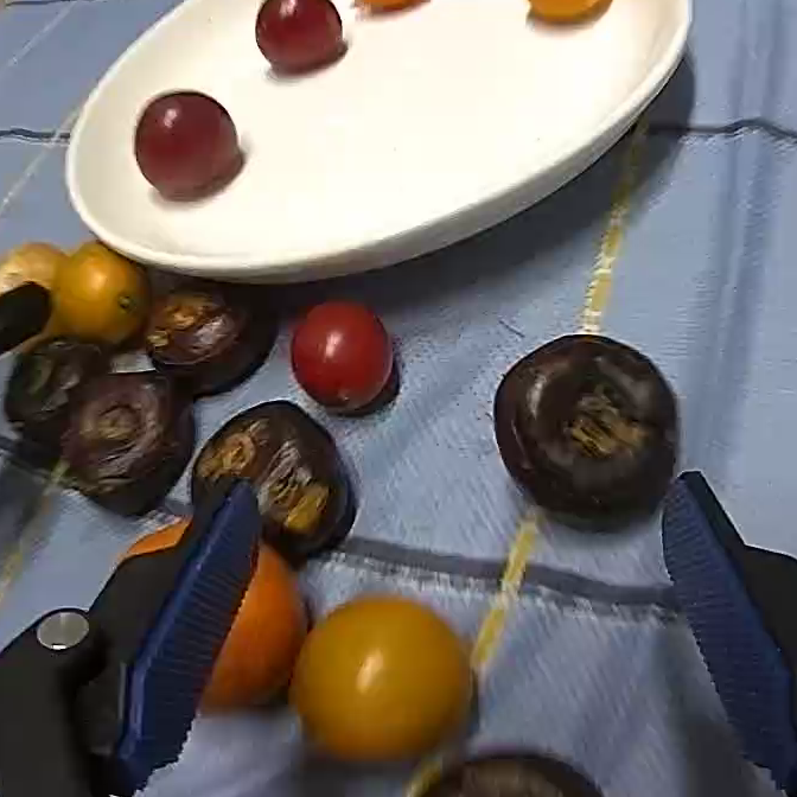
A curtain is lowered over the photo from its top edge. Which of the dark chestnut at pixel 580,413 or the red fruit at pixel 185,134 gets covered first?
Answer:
The red fruit.
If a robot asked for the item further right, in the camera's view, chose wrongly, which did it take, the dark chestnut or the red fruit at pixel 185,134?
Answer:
The red fruit.
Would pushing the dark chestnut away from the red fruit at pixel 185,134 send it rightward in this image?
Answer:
Yes.
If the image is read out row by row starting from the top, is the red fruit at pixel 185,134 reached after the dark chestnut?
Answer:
No.
